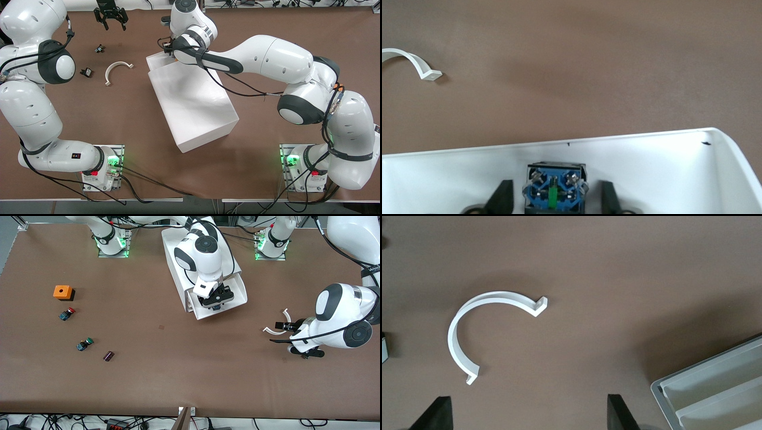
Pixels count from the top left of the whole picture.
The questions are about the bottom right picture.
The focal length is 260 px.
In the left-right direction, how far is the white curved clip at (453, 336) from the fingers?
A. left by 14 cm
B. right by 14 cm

A

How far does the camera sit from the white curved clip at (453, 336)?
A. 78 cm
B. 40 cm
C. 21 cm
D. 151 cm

B

